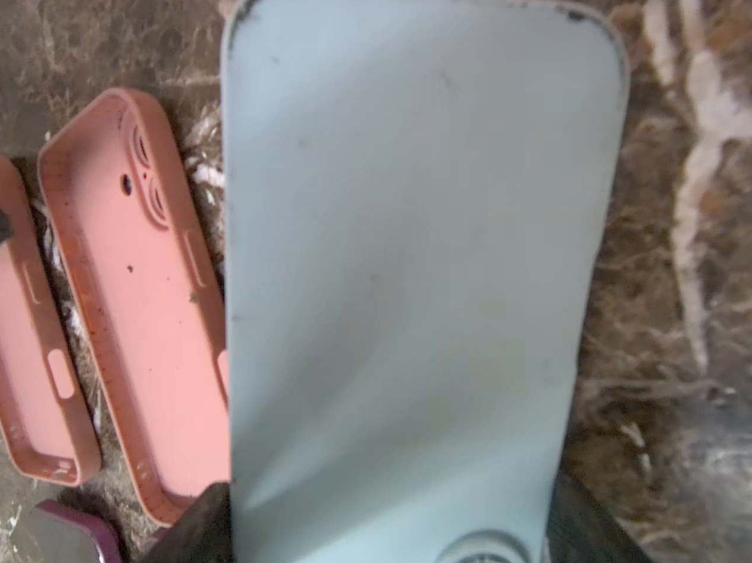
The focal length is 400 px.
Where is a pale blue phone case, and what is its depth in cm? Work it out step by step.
Location: (409, 242)
Endpoints: (226, 301), (586, 301)
Span in pixels = 586 - 226 = 360 px
True span ≈ 7.3 cm
Depth = focal length · true span / span in pixels = 400 · 7.3 / 360 = 8.1 cm
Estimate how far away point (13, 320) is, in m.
0.203
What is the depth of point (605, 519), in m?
0.074
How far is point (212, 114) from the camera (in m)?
0.126
